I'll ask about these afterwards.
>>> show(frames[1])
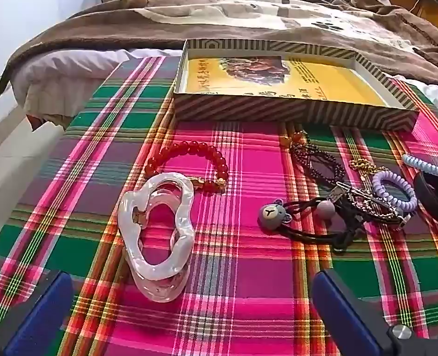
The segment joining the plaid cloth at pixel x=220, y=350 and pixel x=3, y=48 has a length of 1670 millimetres.
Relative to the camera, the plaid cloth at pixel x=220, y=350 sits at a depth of 146 millimetres.
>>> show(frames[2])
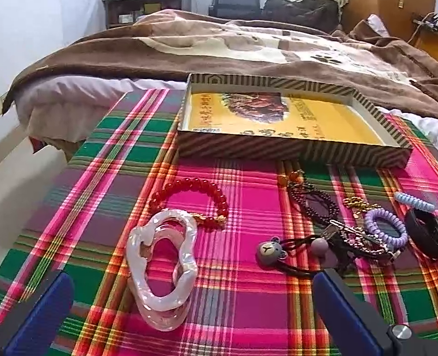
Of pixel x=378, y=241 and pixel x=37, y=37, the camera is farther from pixel x=37, y=37.
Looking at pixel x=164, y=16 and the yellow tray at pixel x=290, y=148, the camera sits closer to the yellow tray at pixel x=290, y=148.
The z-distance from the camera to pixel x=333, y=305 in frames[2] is 91 millimetres.
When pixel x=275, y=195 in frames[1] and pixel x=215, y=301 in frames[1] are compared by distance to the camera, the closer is pixel x=215, y=301 in frames[1].
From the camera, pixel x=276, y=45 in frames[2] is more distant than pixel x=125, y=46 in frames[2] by 377 millimetres.
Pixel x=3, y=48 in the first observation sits 1082 millimetres from the camera.
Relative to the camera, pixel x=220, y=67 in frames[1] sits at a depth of 444 millimetres.
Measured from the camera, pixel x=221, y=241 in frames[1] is 207 millimetres away.
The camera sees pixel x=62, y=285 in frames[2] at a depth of 91 millimetres.
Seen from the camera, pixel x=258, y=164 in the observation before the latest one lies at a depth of 273 millimetres.
